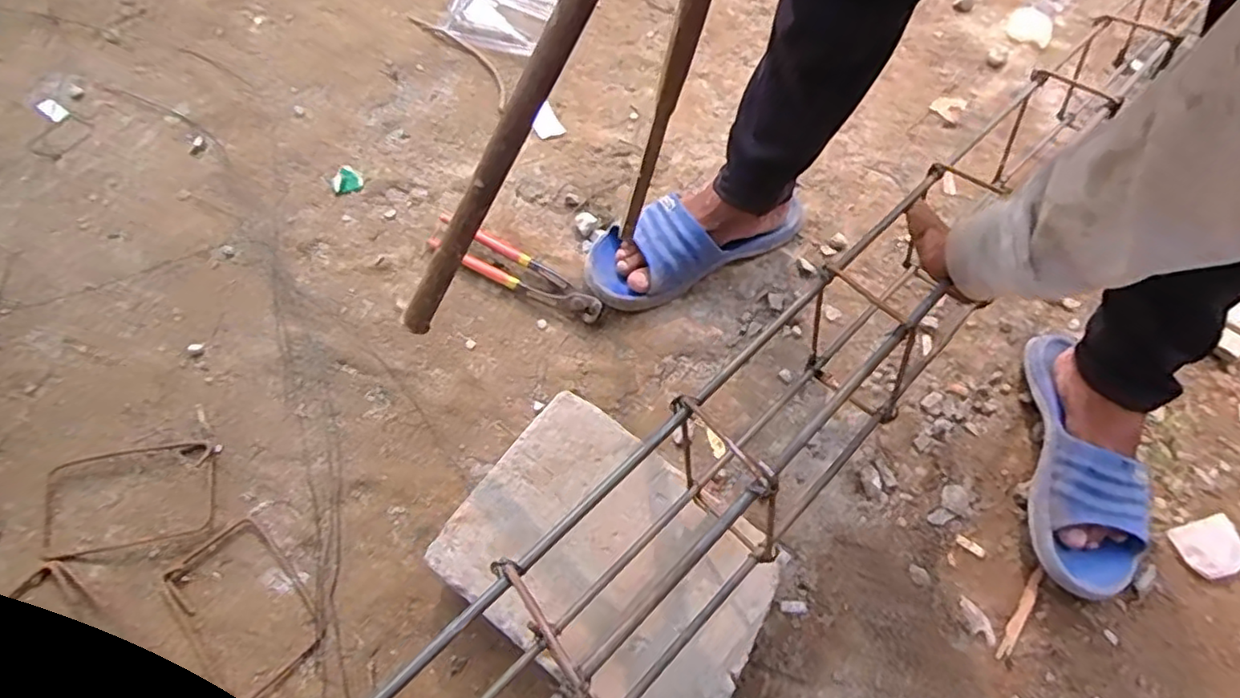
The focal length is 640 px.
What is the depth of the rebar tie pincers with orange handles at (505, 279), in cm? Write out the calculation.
Edge pixels: (437, 229), (602, 315)
Actual size ≈ 21.6 cm
Size in the image = √((602 - 437)² + (315 - 229)²) = 186 px
Distance from the camera = focal length · actual size / size in the image = 640 · 21.6 / 186 = 74.3 cm
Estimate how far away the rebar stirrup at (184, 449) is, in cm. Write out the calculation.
Edge pixels: (43, 515), (216, 481)
Actual size ≈ 17.1 cm
Size in the image = √((216 - 43)² + (515 - 481)²) = 176 px
Distance from the camera = focal length · actual size / size in the image = 640 · 17.1 / 176 = 62.2 cm
